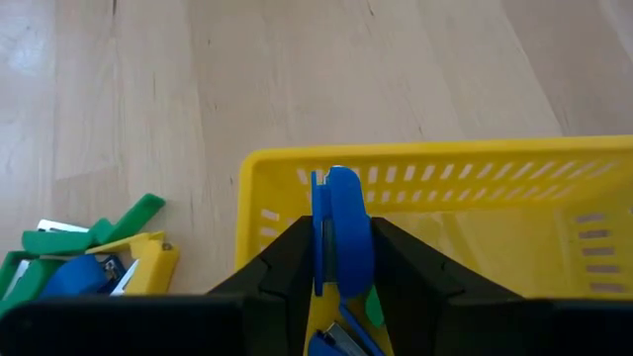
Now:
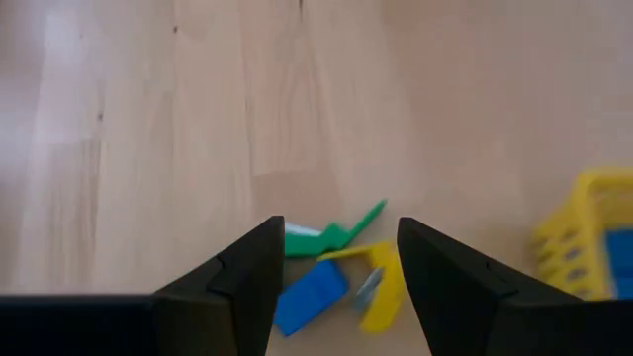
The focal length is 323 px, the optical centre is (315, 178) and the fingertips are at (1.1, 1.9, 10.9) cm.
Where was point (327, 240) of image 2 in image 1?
[92, 236]
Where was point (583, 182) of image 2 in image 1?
[249, 162]
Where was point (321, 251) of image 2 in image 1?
[86, 246]
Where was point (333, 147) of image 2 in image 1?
[128, 148]
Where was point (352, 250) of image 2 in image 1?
[115, 243]
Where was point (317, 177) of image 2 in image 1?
[110, 177]
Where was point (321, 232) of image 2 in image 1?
[90, 228]
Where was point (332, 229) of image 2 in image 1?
[100, 225]
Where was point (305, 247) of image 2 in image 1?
[71, 244]
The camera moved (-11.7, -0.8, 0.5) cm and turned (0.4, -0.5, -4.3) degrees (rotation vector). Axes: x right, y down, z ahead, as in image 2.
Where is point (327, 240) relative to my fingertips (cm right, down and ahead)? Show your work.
In image 1: (92, 236)
Lens distortion: small
Corrected for the turn = (92, 236) rotated by (-0.4, 0.5, 4.3) degrees = (92, 221)
Disparity in x = 92 - 327 = -235 px
Pixels from centre = 92 - 315 = -223 px
Depth = (focal length * move right - pixels from centre * move ahead) / disparity = (323 * (-11.7) - (-223) * 0.5) / (-235) = (-3779.1 - (-111.5)) / (-235) = -3667.6 / (-235) = 15.6 cm
Right of the camera = (x - centre x) * depth / focal length = (327 - 315) * 15.6 / 323 = 0.6 cm
Down from the camera = (y - centre y) * depth / focal length = (240 - 178) * 15.6 / 323 = 3.0 cm
Offset = (right, down, depth) - fingertips = (0.6, 3.0, 15.6) - (1.1, 1.9, 10.9) = (-0.5, 1.1, 4.7) cm
Between the fingers? no
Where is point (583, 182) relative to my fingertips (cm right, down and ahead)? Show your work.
In image 1: (249, 162)
Lens distortion: small
Corrected for the turn = (249, 162) rotated by (-0.4, 0.5, 4.3) degrees = (253, 159)
Disparity in x = 253 - 583 = -330 px
Pixels from centre = 253 - 315 = -62 px
Depth = (focal length * move right - pixels from centre * move ahead) / disparity = (323 * (-11.7) - (-62) * 0.5) / (-330) = (-3779.1 - (-31)) / (-330) = -3748.1 / (-330) = 11.4 cm
Right of the camera = (x - centre x) * depth / focal length = (583 - 315) * 11.4 / 323 = 9.5 cm
Down from the camera = (y - centre y) * depth / focal length = (182 - 178) * 11.4 / 323 = 0.1 cm
Offset = (right, down, depth) - fingertips = (9.5, 0.1, 11.4) - (1.1, 1.9, 10.9) = (8.4, -1.8, 0.5) cm
Between the fingers? no
